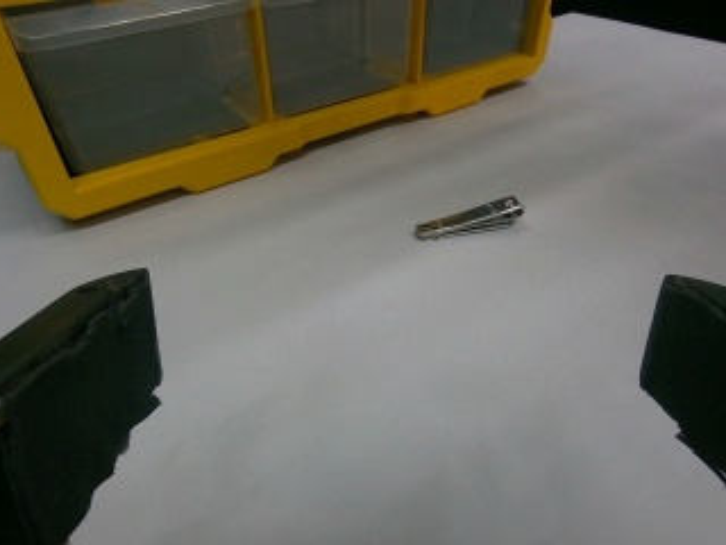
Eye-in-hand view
<question>Is the spot at [547, 175] less than 74 cm from the camera?</question>
<answer>yes</answer>
<question>Depth estimate for the spot at [407, 287], please.</question>
<answer>about 23.1 cm</answer>
<question>How far is the spot at [572, 85] beyond the spot at [529, 453] as seen from the camera?</question>
<answer>about 26.3 cm</answer>
<question>The spot at [17, 214] — depth?</question>
<answer>about 27.8 cm</answer>
